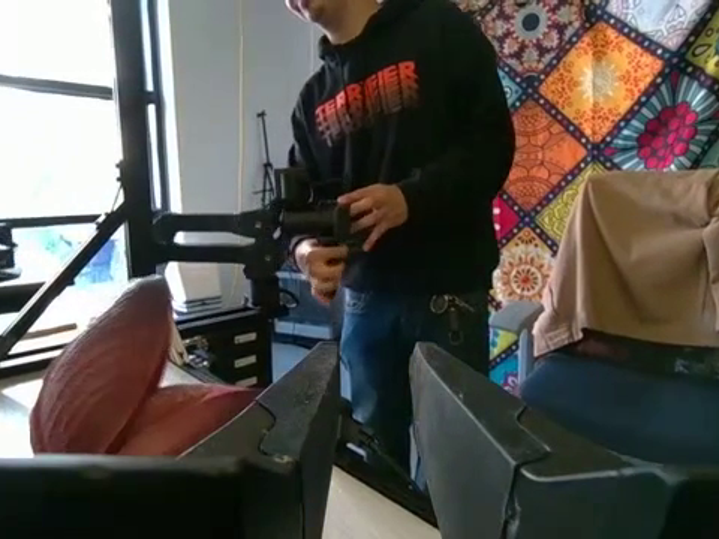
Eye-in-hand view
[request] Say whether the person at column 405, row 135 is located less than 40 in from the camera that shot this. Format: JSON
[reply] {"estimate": true}
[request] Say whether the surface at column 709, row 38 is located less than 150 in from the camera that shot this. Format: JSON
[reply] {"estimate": true}
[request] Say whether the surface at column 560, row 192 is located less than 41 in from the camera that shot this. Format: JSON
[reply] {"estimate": false}
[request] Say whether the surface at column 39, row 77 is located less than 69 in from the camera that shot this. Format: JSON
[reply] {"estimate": false}
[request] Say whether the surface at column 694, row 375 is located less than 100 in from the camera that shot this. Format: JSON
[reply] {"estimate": true}
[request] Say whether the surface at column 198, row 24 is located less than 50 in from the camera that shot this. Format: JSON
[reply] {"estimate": false}
